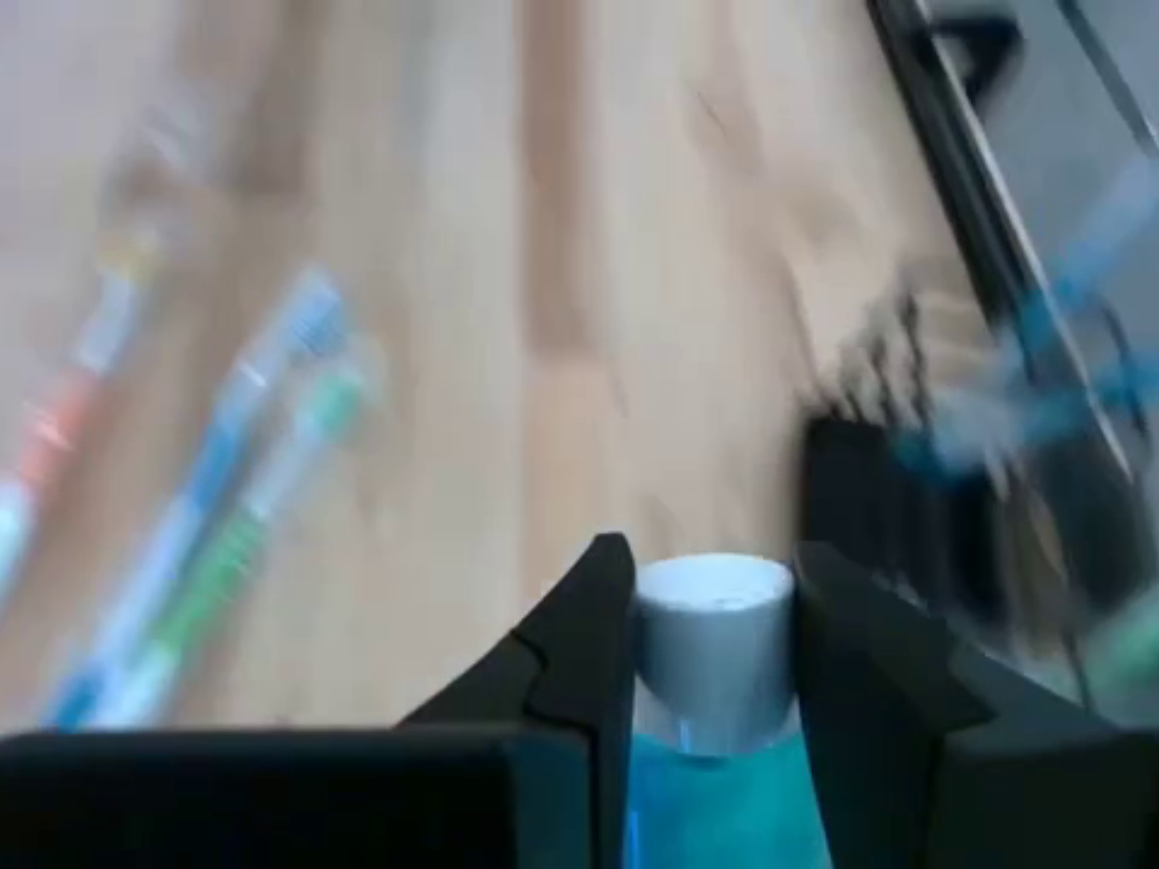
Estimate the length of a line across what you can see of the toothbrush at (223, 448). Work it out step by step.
True size ~ 17.4 cm
Opposite edges: (59, 692), (332, 288)
Size in pixels = sqrt((332 - 59)**2 + (692 - 288)**2) = 488 px
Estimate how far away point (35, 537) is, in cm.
26.0
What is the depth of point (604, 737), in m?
0.07
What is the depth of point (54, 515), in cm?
26.5
